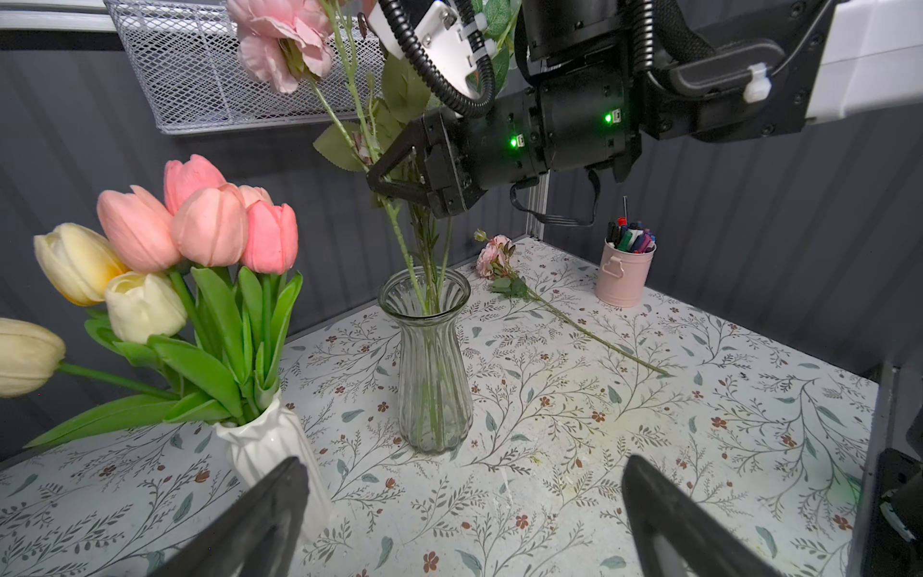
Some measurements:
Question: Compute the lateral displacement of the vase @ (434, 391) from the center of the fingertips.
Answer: 3.0 cm to the left, roughly.

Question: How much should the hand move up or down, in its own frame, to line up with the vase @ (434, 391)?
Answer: Shift 16.9 cm down.

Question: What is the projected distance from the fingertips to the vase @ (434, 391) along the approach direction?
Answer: Still 20.9 cm.

